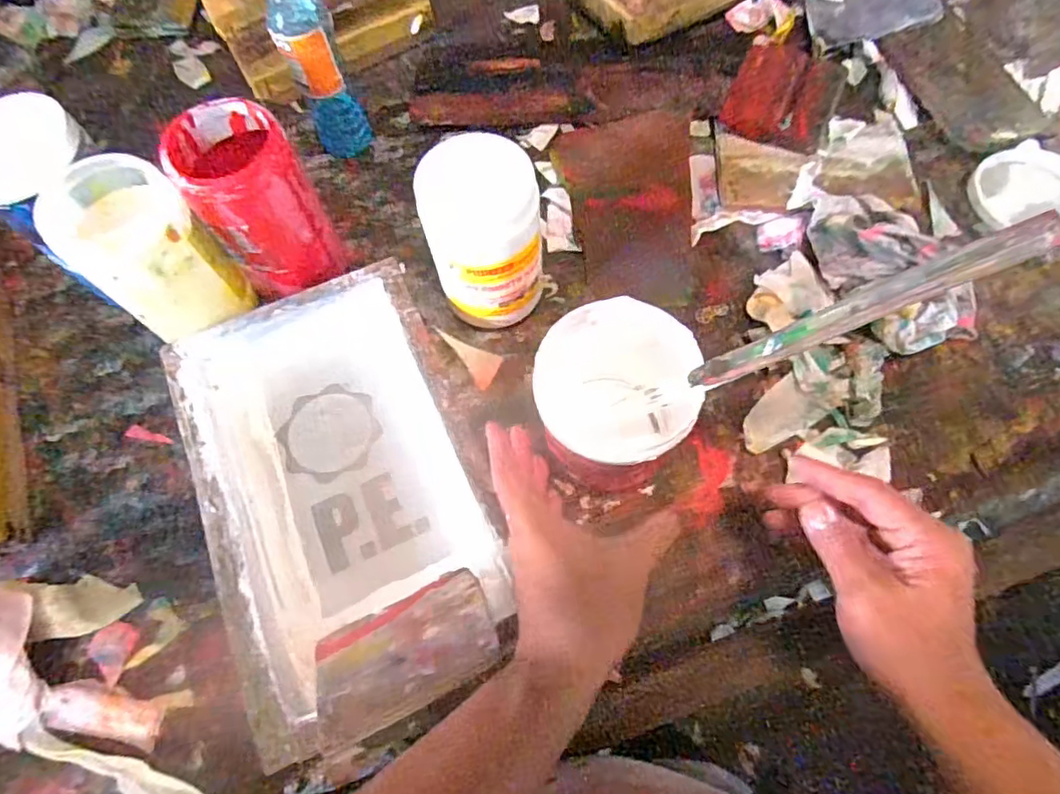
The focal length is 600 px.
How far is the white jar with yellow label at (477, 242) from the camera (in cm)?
51.1
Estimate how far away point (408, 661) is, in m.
0.41
